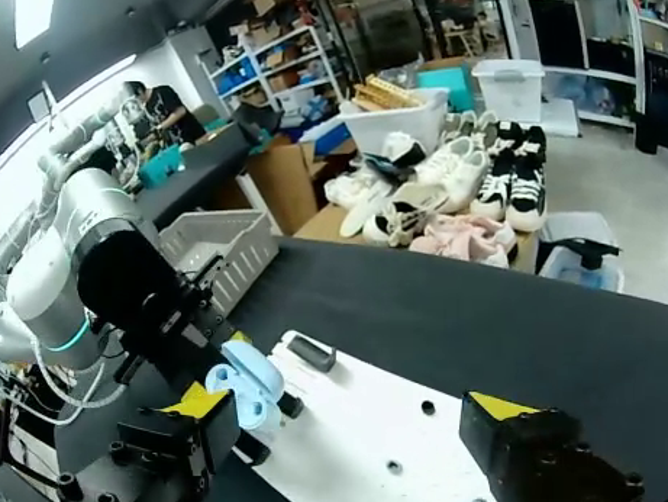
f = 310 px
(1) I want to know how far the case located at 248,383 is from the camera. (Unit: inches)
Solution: I'd estimate 6.4 in.
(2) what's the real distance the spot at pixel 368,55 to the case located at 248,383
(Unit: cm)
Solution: It comes to 380.1 cm.
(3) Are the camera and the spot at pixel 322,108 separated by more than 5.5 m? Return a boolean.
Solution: False
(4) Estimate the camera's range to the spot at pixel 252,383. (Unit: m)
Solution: Looks like 0.164 m.
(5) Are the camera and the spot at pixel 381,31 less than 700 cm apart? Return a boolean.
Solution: True
